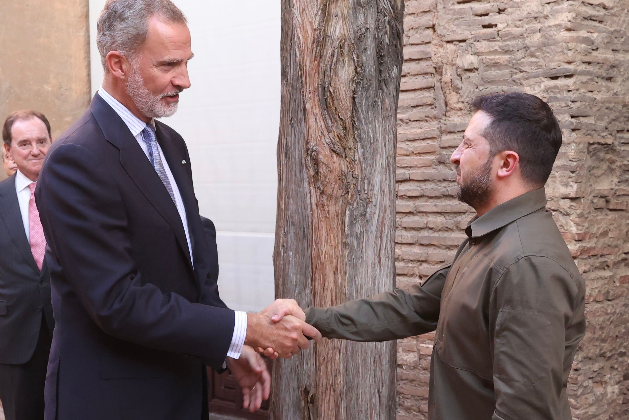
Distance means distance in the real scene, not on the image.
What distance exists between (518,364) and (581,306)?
326 mm

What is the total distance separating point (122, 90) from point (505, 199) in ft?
4.06

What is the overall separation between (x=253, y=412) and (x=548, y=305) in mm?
3911

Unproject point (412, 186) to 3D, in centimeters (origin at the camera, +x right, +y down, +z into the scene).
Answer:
(57, -14, 405)

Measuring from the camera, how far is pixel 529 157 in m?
2.02

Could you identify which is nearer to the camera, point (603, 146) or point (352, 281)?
point (352, 281)

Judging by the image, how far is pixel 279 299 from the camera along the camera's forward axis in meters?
2.59

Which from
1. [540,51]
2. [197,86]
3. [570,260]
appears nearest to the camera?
[570,260]

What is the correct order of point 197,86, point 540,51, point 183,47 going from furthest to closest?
point 197,86 → point 540,51 → point 183,47

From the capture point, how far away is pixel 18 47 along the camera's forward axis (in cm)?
596

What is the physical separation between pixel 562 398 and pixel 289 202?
4.02 feet

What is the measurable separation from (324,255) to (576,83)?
1.86 metres

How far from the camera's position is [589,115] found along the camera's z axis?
3.56 meters

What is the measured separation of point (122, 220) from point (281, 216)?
868mm

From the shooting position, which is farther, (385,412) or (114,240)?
(385,412)

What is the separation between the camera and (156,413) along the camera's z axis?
214 centimetres

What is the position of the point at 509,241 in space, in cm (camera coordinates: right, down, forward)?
(53, 8, 190)

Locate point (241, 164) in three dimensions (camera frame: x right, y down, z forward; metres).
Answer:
(-0.55, -0.35, 5.22)

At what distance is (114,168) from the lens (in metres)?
2.05

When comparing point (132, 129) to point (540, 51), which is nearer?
point (132, 129)

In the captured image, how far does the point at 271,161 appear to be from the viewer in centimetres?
503

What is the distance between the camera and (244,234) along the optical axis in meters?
5.21

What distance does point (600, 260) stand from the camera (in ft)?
12.2
